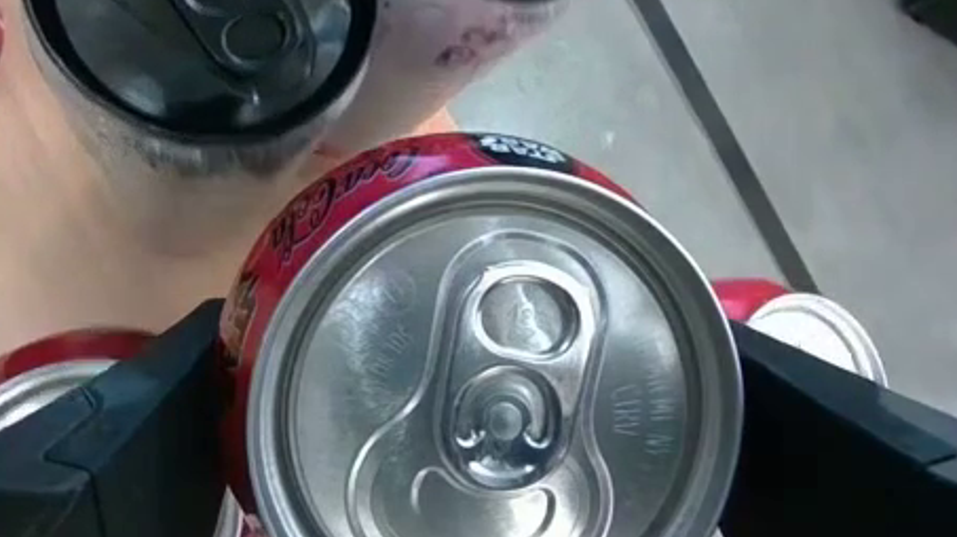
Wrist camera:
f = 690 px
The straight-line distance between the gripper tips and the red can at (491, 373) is 36 millimetres.
